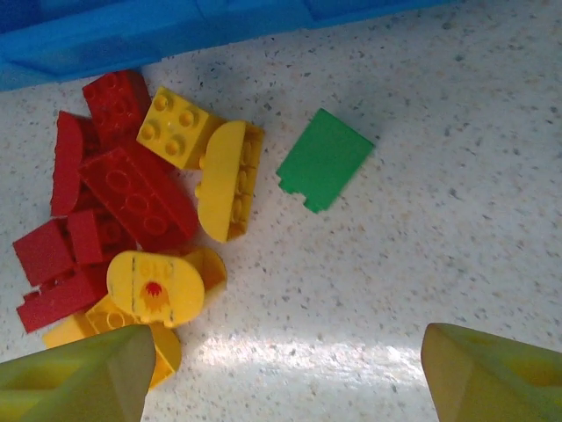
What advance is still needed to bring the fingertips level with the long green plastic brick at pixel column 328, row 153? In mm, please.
The long green plastic brick at pixel column 328, row 153: 90 millimetres.
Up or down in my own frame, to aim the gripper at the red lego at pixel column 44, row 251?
To aim directly at the red lego at pixel column 44, row 251, the end effector must shift, in its own frame, down.
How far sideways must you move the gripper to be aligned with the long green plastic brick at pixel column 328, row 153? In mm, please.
Probably 20 millimetres to the right.
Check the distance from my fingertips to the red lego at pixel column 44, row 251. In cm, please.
18.9 centimetres.
